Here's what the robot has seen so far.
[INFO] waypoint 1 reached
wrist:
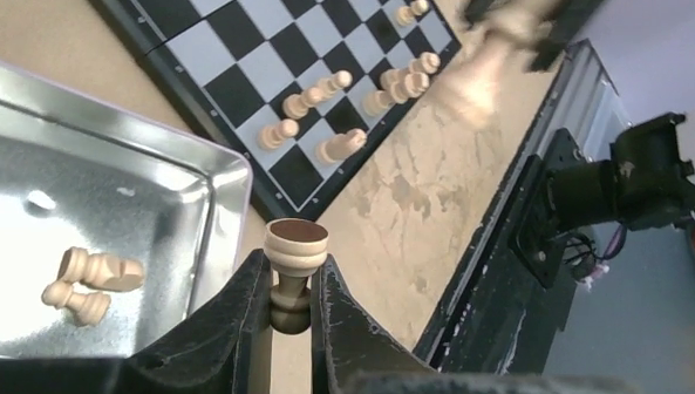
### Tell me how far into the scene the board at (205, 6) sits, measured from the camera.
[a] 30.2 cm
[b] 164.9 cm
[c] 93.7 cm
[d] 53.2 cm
[a] 30.2 cm

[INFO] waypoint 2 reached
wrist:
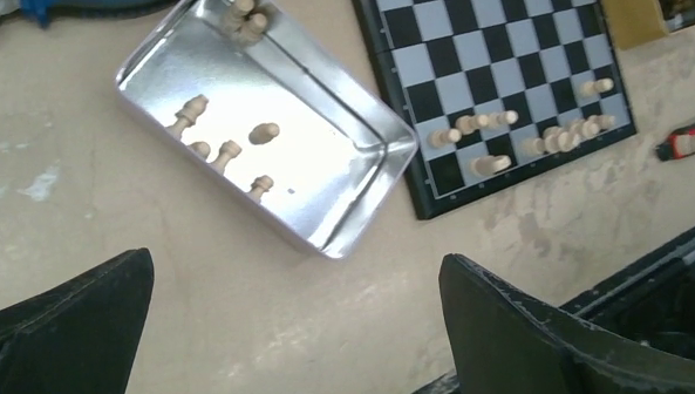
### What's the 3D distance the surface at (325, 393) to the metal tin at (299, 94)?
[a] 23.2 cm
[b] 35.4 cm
[a] 23.2 cm

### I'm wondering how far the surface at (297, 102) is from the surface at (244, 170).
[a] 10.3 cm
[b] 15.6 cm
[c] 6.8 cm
[c] 6.8 cm

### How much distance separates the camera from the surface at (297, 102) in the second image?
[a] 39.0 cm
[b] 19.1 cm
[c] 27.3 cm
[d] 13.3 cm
[a] 39.0 cm

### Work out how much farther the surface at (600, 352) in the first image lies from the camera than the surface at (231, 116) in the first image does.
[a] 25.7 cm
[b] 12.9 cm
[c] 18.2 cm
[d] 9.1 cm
[a] 25.7 cm

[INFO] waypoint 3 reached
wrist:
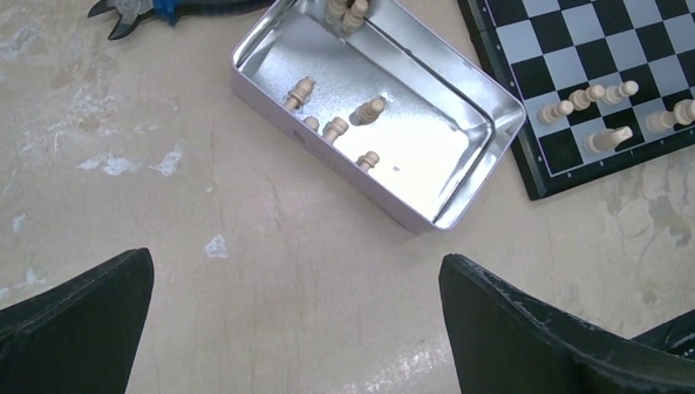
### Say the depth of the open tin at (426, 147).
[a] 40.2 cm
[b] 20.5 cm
[a] 40.2 cm

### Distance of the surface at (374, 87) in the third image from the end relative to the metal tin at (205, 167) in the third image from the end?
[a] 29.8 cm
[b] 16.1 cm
[b] 16.1 cm

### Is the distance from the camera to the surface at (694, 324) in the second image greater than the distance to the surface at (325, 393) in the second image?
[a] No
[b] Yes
[b] Yes

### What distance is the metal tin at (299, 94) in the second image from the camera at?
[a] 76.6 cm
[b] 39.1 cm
[b] 39.1 cm

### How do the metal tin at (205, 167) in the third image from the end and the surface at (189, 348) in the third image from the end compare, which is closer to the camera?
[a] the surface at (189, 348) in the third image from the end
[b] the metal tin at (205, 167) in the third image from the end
[a] the surface at (189, 348) in the third image from the end

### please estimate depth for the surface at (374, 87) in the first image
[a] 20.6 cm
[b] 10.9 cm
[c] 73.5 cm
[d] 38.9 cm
[d] 38.9 cm

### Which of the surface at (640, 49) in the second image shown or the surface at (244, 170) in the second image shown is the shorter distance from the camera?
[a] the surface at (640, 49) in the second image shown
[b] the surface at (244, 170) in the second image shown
[b] the surface at (244, 170) in the second image shown

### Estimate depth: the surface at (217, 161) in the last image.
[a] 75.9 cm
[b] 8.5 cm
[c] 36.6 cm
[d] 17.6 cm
[c] 36.6 cm

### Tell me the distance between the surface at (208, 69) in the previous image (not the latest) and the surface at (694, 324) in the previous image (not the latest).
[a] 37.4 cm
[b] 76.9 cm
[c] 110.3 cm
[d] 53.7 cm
[d] 53.7 cm

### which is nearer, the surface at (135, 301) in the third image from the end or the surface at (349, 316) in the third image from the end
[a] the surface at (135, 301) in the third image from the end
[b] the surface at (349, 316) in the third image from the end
[b] the surface at (349, 316) in the third image from the end

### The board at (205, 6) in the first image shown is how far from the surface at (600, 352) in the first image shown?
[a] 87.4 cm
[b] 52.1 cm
[b] 52.1 cm

